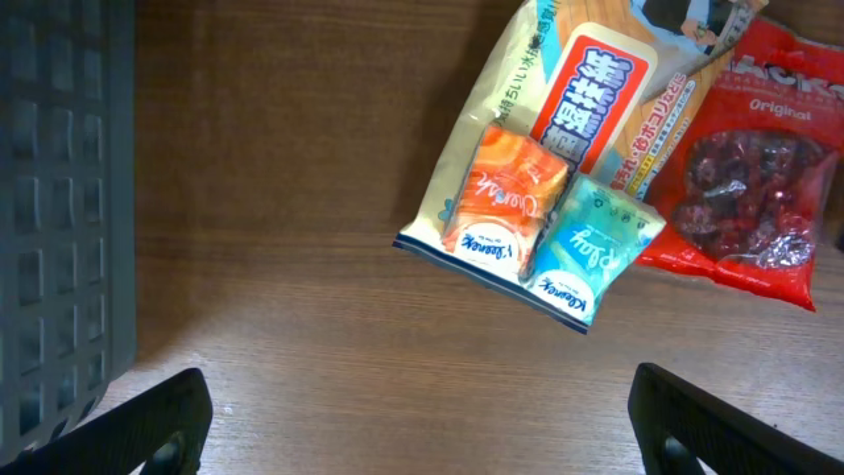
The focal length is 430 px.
Which way in the image would the packet @ (740,186) need to slide to cover the orange sachet @ (514,184), left or right?
A. right
B. left
=> B
After a horizontal mirror of the image, is the orange sachet @ (514,184) found to the left or right of the packet @ (740,186)?
A. right
B. left
=> A
